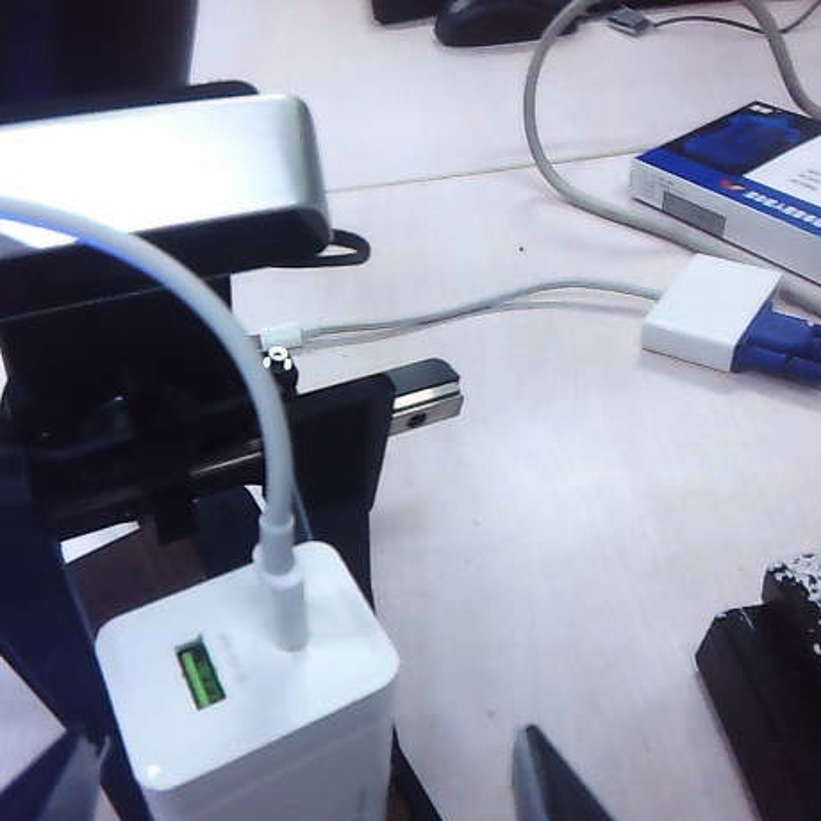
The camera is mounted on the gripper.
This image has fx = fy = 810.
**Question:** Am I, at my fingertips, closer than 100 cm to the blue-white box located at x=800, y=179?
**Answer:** Yes.

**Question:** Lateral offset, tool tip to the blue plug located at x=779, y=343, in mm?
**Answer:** To be in line with the blue plug located at x=779, y=343, the fingertips should slide 166 mm to the right.

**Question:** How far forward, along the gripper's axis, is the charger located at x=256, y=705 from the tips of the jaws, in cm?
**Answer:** The axial distance from the jaws to the charger located at x=256, y=705 is 2.8 cm.

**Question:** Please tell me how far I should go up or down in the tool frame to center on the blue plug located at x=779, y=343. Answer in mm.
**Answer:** The gripper's vertical error to the blue plug located at x=779, y=343, expressed in its own frame, is 64 mm down.

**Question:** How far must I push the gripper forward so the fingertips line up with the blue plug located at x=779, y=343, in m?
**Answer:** The gripper's remaining advance to be level with the blue plug located at x=779, y=343 is 0.242 m.

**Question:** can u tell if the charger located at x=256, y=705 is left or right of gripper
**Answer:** In this image, the charger located at x=256, y=705 sits on the gripper's left.

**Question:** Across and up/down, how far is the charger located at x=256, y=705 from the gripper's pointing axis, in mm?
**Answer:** To center the charger located at x=256, y=705 on the tool axis, the gripper moves 12 mm to the left and 29 mm down.

